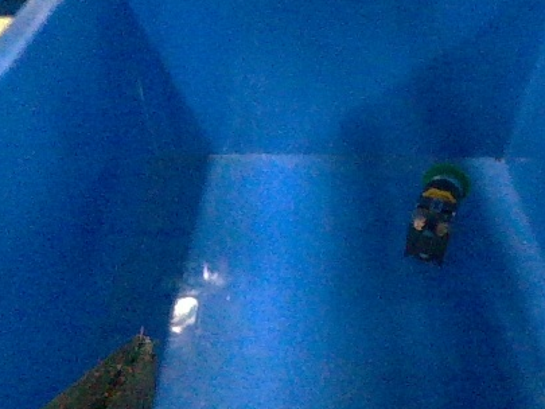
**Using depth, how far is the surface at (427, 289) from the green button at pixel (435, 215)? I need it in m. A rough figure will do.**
About 0.05 m

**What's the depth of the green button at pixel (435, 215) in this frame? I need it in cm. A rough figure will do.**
About 37 cm

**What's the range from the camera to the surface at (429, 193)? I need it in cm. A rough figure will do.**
About 39 cm

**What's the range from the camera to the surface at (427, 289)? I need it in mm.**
About 373 mm

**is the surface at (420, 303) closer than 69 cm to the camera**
Yes

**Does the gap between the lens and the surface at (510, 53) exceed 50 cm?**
No

